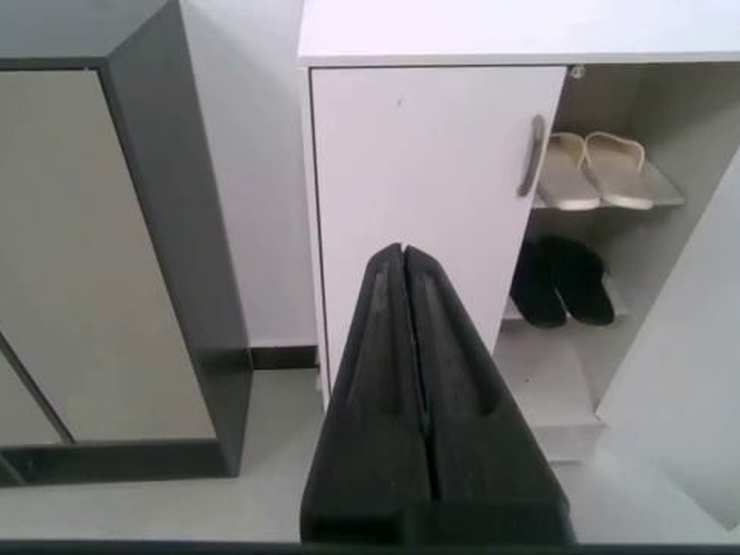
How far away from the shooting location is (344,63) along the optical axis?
20.96 inches

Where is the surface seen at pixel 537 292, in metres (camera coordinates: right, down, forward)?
(0.280, 0.025, 0.858)

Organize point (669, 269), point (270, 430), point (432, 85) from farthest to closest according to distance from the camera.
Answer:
point (270, 430) → point (669, 269) → point (432, 85)

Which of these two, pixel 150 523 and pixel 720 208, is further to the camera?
pixel 150 523

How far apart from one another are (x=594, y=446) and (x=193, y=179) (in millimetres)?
892

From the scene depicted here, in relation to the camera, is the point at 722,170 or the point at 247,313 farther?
the point at 247,313

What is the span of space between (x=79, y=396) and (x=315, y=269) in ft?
1.476

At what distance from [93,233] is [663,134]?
0.816 metres

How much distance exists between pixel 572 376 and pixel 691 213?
41.5 centimetres

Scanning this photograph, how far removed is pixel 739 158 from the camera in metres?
0.639

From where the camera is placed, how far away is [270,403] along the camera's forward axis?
3.680 feet

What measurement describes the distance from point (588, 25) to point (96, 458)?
1078 mm

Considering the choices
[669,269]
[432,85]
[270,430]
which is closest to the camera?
[432,85]

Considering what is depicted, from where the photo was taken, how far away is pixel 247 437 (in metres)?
1.063

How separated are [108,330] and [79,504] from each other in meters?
0.451

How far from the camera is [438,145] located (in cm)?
60.2

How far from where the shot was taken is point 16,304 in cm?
68.4

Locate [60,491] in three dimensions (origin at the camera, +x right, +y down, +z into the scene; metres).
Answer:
(-0.599, 0.414, 0.959)

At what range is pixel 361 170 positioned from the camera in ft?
2.037

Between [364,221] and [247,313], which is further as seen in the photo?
[247,313]

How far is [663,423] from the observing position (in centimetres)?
81.9

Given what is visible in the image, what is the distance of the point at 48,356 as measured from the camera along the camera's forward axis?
0.750 metres

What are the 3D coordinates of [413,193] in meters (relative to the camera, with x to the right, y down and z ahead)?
(0.055, -0.106, 0.647)
